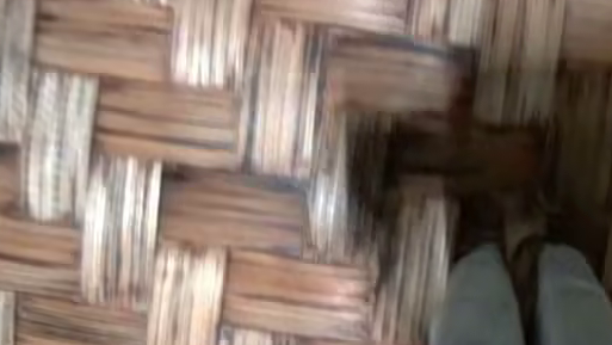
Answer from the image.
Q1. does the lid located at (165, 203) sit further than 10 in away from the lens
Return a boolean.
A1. false

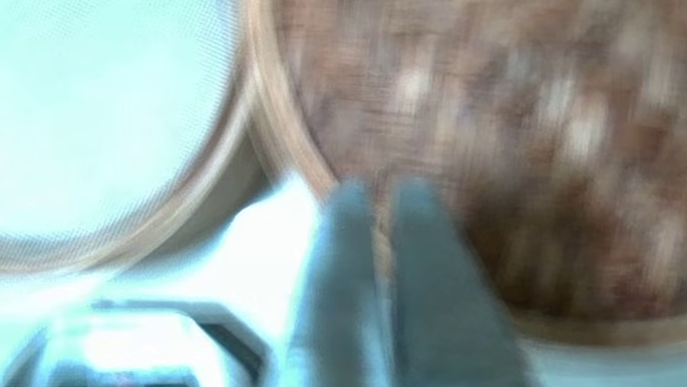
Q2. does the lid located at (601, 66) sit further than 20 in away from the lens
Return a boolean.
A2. false

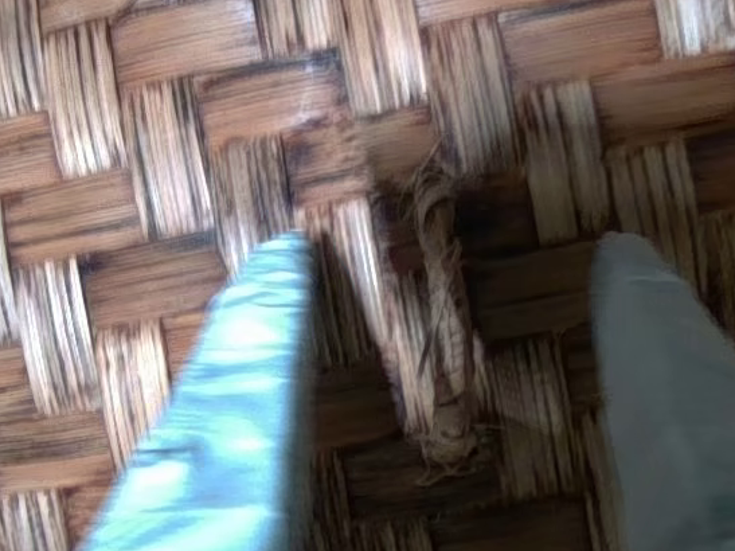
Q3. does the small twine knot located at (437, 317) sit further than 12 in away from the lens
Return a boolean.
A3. false

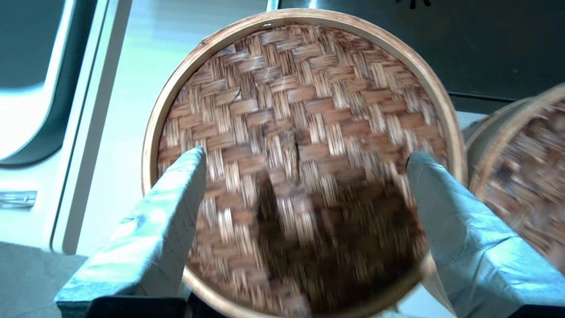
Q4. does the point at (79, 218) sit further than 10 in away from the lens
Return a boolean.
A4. true

